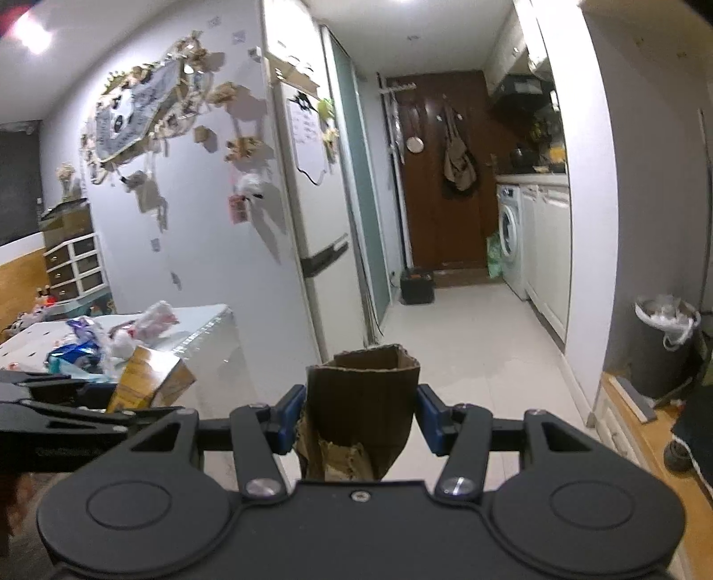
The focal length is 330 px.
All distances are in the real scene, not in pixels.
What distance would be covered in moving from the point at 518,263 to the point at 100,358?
8.140 feet

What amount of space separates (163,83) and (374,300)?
162.4 centimetres

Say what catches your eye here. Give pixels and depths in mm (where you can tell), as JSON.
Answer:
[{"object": "white table", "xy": [209, 321], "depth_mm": 537}, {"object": "white liner", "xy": [668, 321]}, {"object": "small black box", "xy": [416, 285], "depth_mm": 2530}]

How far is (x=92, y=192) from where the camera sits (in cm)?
120.8

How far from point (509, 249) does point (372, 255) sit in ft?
3.818

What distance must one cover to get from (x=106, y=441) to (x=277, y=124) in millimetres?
1137

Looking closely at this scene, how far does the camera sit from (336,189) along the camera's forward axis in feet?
4.825

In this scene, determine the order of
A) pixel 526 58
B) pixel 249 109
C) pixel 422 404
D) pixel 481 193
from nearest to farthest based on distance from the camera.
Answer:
pixel 422 404 < pixel 249 109 < pixel 526 58 < pixel 481 193

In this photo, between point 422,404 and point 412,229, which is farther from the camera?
point 412,229

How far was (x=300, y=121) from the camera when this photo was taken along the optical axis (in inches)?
42.62

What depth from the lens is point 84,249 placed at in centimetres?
121.9

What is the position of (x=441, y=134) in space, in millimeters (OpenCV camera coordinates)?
(712, -1615, 2711)

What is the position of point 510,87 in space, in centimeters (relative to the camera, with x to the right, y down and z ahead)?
(106.5, -162.3, 185.5)

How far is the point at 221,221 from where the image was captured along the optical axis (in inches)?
44.56

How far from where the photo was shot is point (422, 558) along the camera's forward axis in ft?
0.128

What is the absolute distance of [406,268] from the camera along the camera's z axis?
2991 millimetres

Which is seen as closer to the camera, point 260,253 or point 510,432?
point 510,432

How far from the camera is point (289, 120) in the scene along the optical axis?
1006 mm
